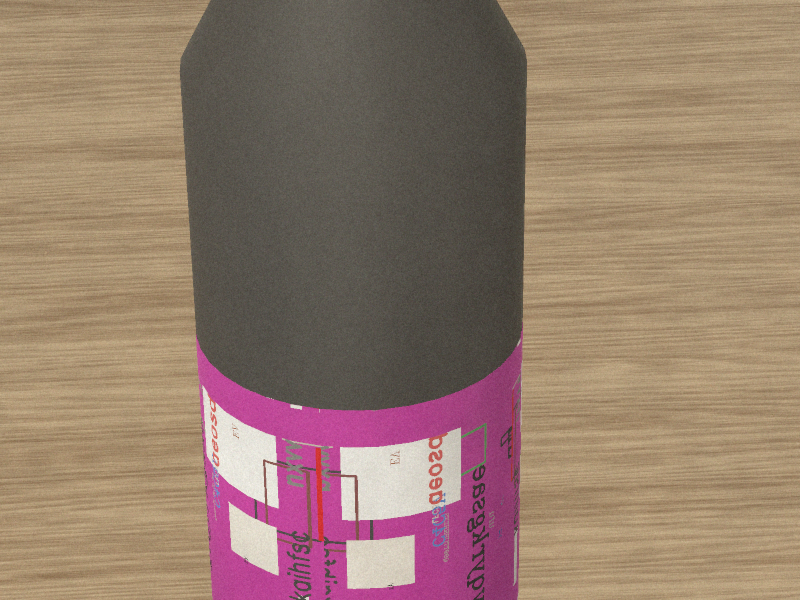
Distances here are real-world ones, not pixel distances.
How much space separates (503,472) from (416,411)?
0.148 feet

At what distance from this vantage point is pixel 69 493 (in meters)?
2.34

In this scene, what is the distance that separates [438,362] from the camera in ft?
2.04

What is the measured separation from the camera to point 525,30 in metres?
3.24

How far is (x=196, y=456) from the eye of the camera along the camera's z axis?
239.2 cm

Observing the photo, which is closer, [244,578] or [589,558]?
[244,578]

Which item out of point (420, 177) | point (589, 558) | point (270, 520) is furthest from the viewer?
point (589, 558)

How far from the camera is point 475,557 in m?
0.66

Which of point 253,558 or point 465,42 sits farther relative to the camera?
point 253,558

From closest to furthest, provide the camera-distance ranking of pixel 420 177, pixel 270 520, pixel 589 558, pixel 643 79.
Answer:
1. pixel 420 177
2. pixel 270 520
3. pixel 589 558
4. pixel 643 79

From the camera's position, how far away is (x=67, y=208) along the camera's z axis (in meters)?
2.83

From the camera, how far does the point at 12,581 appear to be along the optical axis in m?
2.22

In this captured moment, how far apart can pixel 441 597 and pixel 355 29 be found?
0.17m

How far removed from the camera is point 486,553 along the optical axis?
2.179 feet

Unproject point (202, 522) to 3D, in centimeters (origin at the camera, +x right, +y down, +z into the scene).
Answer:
(-18.6, 20.9, 229.7)

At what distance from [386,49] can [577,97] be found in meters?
2.50

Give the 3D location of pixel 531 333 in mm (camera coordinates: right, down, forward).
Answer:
(139, 35, 2583)

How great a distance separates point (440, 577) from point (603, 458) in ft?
5.70

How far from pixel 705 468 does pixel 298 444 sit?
5.804 feet

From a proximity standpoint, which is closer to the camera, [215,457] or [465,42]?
[465,42]

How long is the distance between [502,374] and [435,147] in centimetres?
7.9

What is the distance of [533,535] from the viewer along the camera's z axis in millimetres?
2274

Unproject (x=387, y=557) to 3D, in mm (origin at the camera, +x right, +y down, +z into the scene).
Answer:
(-3, 68, 646)
